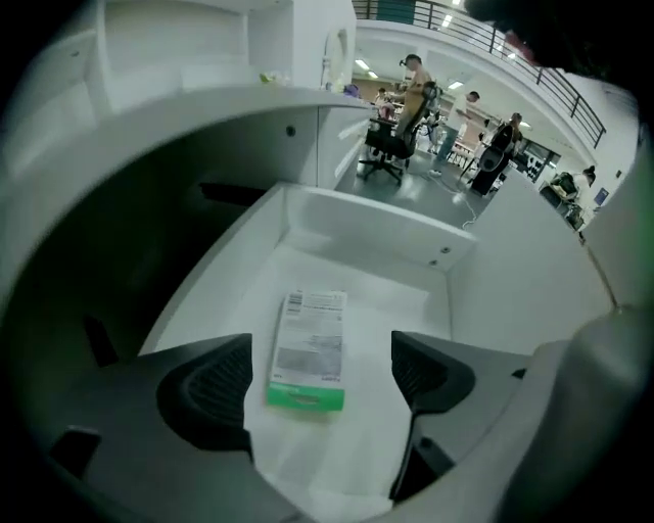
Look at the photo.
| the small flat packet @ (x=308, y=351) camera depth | 0.175 m. |
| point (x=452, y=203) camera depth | 1.710 m. |
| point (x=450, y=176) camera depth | 2.268 m. |
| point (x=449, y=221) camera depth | 1.480 m. |
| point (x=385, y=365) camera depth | 0.169 m. |
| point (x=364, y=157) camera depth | 1.888 m. |
